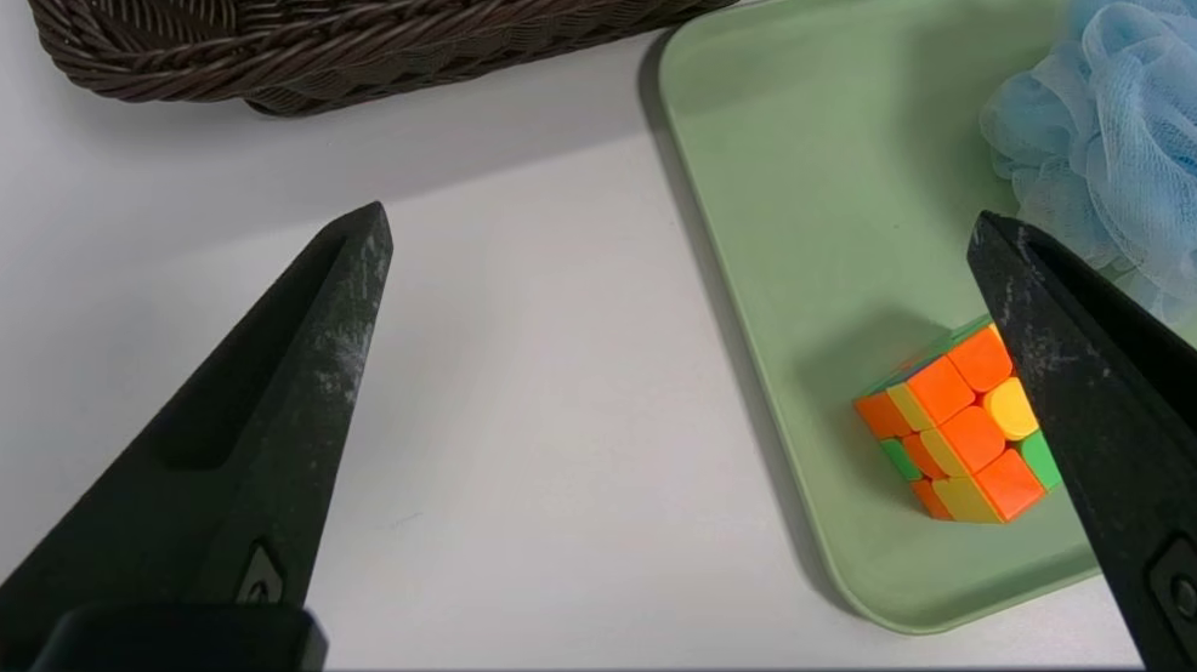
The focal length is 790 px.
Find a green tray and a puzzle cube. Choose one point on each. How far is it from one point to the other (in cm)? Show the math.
Green tray: at (830, 81), depth ≈ 35.9 cm
Puzzle cube: at (949, 415), depth ≈ 26.0 cm
Offset across the image ≈ 13.4 cm
Depth offset = 35.9 - 26.0 = 9.9 cm
Total distance = √(offset across the image² + depth offset²) = √(13.4² + 9.9²) = 16.7 cm
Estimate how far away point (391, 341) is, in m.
0.32
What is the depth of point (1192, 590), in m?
0.07
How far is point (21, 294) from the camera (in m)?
0.32
